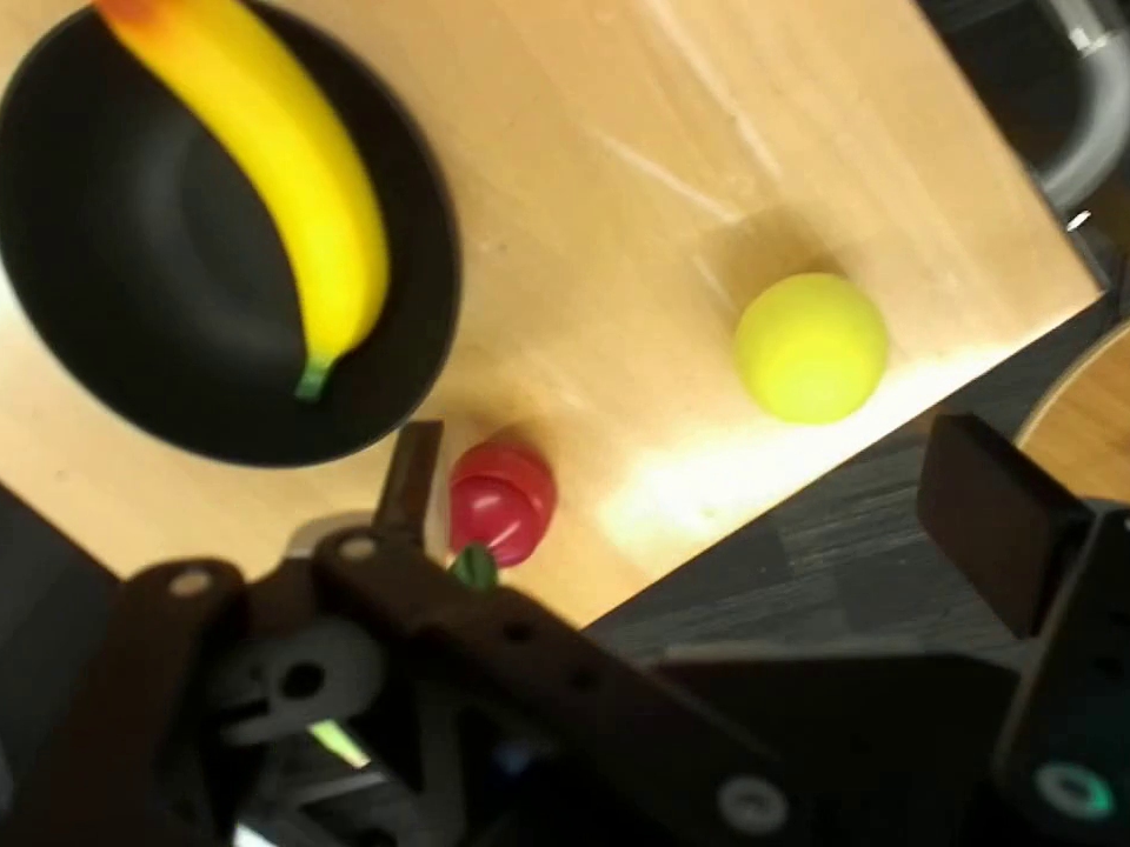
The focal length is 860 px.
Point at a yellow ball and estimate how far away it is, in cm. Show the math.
Pixel: (812, 337)
Opposite edges: (758, 402), (864, 295)
Size in the image = sqrt((864 - 758)^2 + (402 - 295)^2) = 151 px
Physical size ≈ 5.6 cm
Distance = focal length * physical size / size in the image = 860 * 5.6 / 151 = 31.9 cm
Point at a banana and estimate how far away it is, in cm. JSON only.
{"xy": [200, 42], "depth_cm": 25.0}
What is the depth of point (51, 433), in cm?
42.2
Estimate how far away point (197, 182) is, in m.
0.36
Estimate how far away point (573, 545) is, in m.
0.43
